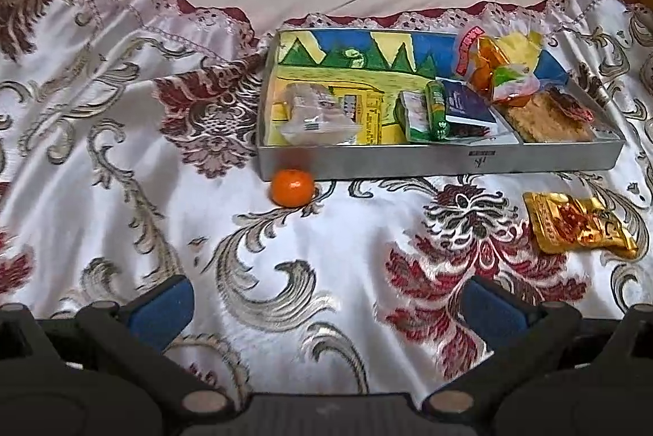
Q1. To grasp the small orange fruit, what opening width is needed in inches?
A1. 1.3 in.

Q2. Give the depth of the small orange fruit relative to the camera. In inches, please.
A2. 12.5 in.

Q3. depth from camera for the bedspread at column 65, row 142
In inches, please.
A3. 10.8 in.

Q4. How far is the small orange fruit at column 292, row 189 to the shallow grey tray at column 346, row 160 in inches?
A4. 1.9 in.

